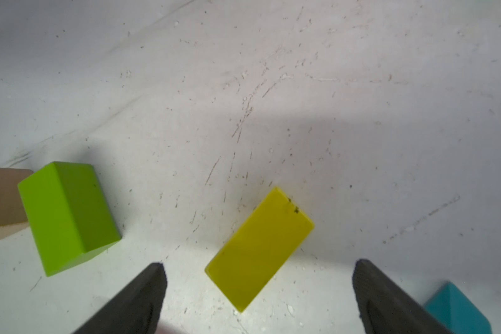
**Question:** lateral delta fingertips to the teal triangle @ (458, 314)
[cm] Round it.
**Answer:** 11 right

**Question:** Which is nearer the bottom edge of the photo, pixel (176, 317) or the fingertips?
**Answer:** pixel (176, 317)

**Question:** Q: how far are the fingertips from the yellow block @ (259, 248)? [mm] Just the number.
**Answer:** 22

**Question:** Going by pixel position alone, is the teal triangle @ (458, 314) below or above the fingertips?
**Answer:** below

